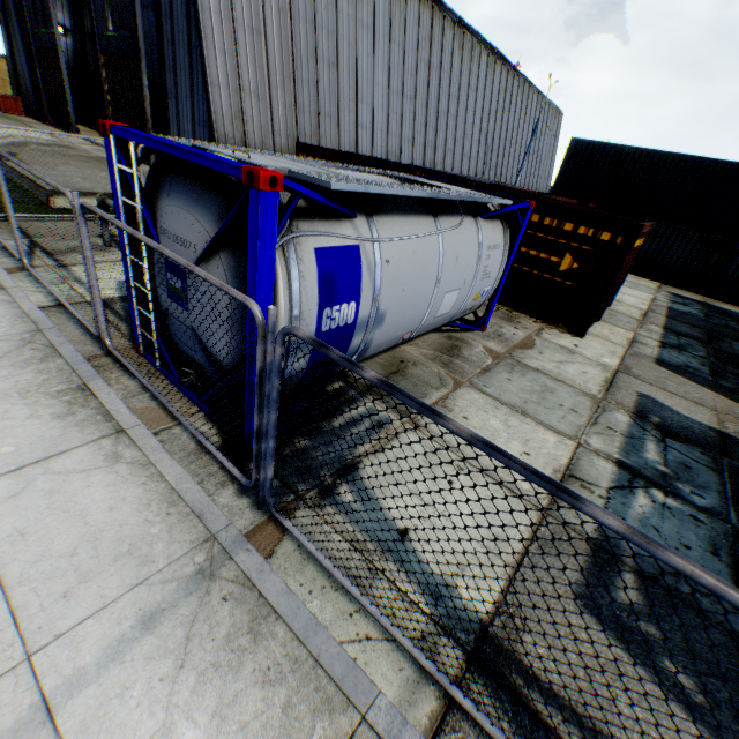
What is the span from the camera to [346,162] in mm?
13297

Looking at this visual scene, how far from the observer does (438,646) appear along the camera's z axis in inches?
119

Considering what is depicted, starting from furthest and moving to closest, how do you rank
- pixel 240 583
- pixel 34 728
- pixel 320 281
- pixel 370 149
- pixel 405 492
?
1. pixel 370 149
2. pixel 405 492
3. pixel 320 281
4. pixel 240 583
5. pixel 34 728

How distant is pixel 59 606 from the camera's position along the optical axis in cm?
277

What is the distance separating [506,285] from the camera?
36.2 feet

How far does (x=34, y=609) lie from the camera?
8.94 feet

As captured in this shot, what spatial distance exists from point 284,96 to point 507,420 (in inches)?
708

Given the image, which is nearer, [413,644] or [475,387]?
[413,644]

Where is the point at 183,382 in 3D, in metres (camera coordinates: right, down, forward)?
(-2.59, 0.18, 5.14)

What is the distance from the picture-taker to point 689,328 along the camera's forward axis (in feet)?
43.7

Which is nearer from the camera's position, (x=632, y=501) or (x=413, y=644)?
(x=413, y=644)

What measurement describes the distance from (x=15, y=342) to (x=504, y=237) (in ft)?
28.4

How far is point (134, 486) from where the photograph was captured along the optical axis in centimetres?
374

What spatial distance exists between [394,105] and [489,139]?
47.2ft

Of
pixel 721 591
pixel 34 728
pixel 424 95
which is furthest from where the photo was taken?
pixel 424 95

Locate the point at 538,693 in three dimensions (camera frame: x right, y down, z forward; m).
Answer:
(1.31, 2.52, 2.87)

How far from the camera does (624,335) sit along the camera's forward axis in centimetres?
1113

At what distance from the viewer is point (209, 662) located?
265cm

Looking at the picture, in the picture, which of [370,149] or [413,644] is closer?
[413,644]

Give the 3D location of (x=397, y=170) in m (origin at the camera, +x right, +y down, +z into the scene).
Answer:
(0.93, -6.53, 12.11)

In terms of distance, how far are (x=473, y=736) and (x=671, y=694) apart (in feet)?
5.96

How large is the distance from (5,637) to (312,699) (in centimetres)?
217

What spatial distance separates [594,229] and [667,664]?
9094 millimetres
